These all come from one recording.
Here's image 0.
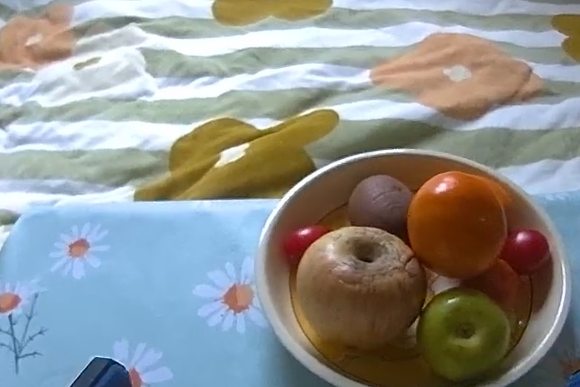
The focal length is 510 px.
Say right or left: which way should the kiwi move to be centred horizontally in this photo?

left

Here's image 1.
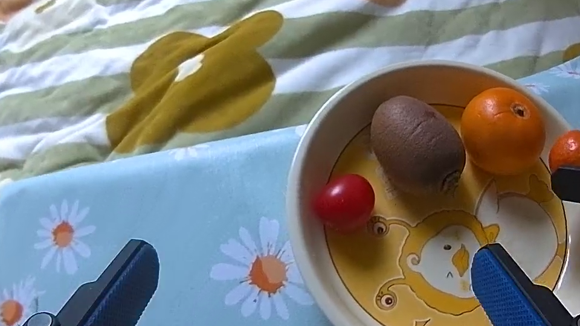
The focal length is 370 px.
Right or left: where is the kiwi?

right

